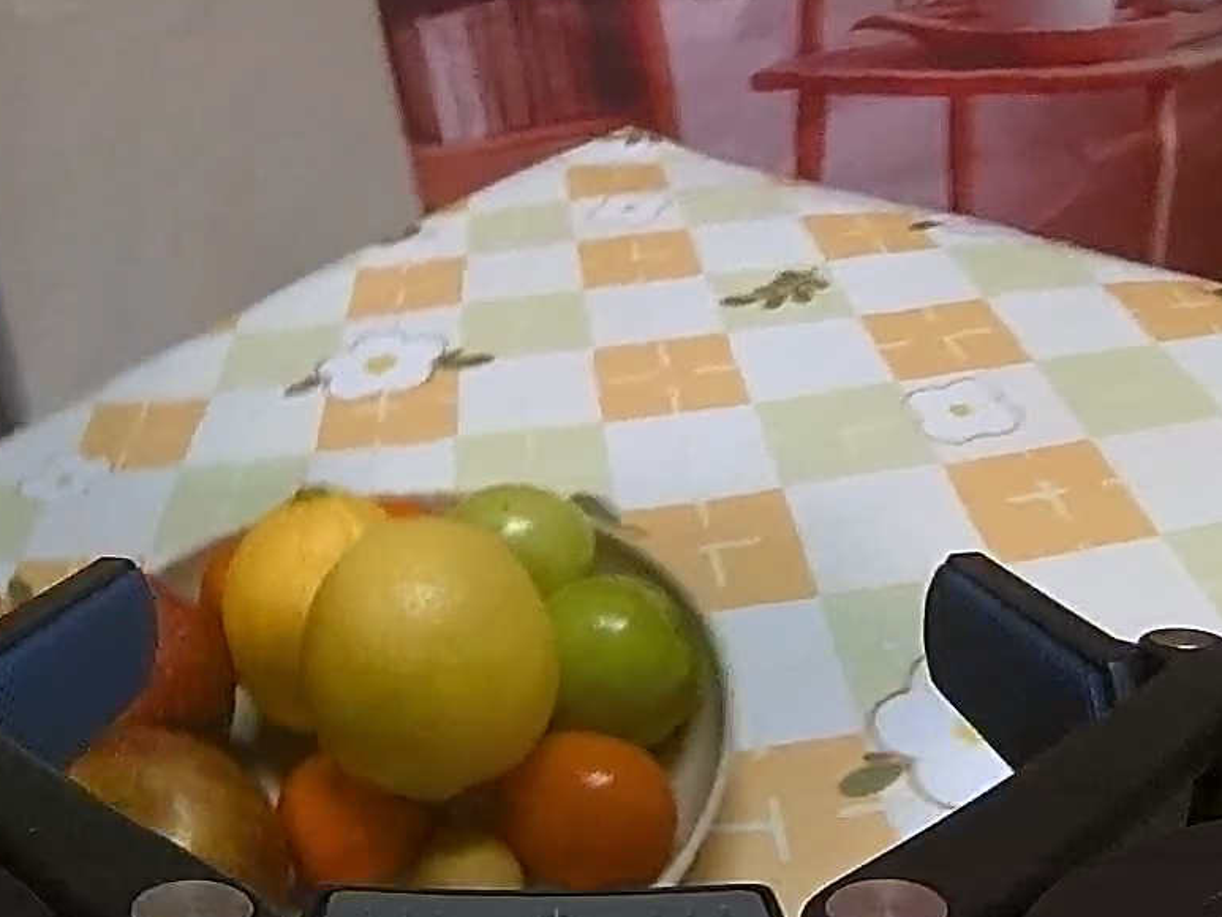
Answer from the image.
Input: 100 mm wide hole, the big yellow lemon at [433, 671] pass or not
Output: yes
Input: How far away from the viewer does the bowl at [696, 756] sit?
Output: The bowl at [696, 756] sits 260 mm from the camera.
